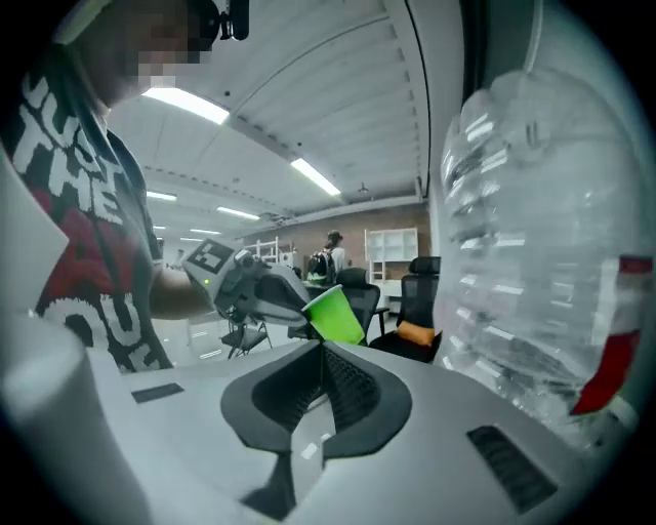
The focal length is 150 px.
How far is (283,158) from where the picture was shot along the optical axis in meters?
1.83

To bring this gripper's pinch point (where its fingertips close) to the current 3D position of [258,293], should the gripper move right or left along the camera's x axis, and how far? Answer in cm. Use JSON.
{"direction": "left", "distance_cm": 8.5}

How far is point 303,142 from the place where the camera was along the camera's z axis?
5.751 feet

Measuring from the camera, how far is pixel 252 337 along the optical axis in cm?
136.8

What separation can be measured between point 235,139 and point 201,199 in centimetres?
207.7

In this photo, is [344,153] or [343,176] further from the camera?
[343,176]

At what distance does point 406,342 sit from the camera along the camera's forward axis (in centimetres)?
111.4

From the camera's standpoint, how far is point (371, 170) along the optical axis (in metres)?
2.40

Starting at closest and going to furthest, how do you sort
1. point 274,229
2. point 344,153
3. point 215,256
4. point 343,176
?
point 215,256 < point 344,153 < point 343,176 < point 274,229

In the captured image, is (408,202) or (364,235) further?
(364,235)

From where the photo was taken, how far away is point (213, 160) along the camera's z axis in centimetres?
177.7

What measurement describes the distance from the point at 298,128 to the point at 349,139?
26.09 inches

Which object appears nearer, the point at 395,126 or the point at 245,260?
the point at 245,260

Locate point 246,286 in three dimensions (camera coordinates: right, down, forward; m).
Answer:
(-0.107, 0.034, 0.192)

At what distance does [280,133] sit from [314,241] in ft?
8.71

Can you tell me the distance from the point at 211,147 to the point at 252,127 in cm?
68.2

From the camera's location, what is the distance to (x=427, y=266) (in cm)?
128.9

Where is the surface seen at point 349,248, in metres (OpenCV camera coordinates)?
(0.516, -0.284, 3.538)

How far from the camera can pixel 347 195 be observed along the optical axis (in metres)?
3.36

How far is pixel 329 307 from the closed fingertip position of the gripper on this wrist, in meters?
0.07

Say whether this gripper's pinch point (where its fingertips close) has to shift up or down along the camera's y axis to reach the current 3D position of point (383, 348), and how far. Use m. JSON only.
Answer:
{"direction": "down", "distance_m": 0.638}

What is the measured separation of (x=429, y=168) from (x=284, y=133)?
2098 millimetres

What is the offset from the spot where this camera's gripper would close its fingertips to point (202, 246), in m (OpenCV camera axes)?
(-0.165, -0.073, 0.073)

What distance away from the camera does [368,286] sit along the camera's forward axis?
46.80 inches

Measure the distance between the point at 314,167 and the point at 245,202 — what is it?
2035mm

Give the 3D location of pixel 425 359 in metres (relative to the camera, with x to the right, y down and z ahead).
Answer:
(0.691, 0.687, 0.860)

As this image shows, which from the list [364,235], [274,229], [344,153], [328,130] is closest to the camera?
[328,130]
